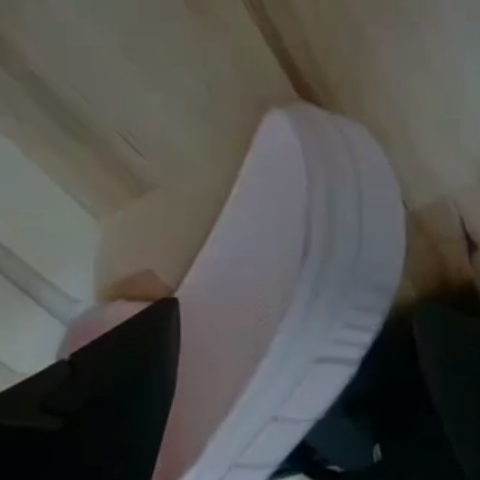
<question>how far up or down should you move the gripper, in its own frame, to line up on the lone pink slide at (299, 270), in millimeters?</question>
<answer>16 mm up</answer>
<question>What distance separates the lone pink slide at (299, 270) from the camera?
A) 27 mm
B) 14 mm
C) 52 mm
D) 99 mm</question>
<answer>D</answer>
